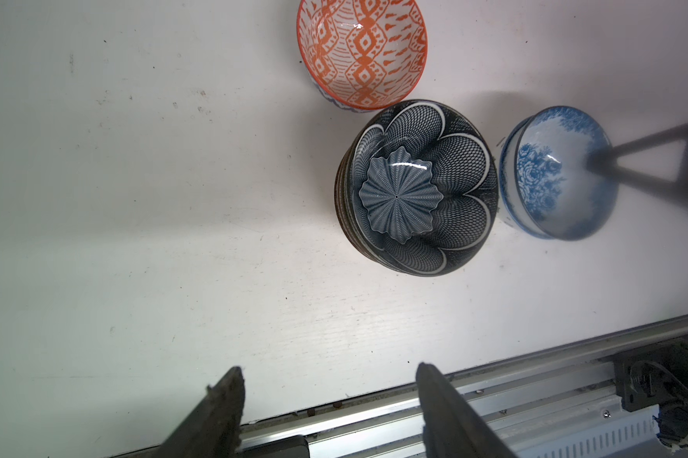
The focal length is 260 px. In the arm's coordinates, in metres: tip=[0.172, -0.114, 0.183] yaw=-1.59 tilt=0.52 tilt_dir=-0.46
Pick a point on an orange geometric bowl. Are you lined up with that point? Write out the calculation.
Orange geometric bowl: pixel (361, 39)
Spot straight below the gripper: (294, 282)
Offset right in the image ≈ 0.069 m
Offset up in the image ≈ 0.232 m
Image right, in the arm's axes = (cos(yaw), sin(yaw)) = (cos(-1.59), sin(-1.59)) = (-0.019, -1.000)
Image up, in the arm's axes = (-sin(yaw), cos(yaw)) = (1.000, -0.019)
Move = offset right * image right + offset up * image up = 0.069 * (-0.019, -1.000) + 0.232 * (1.000, -0.019) = (0.231, -0.073) m
Target = tip + move = (0.172, -0.114) + (0.231, -0.073) = (0.403, -0.187) m
Distance to move = sqrt(0.231^2 + (-0.073)^2) = 0.242 m
Lined up (within 0.02 m)? 0.242 >= 0.02, so no
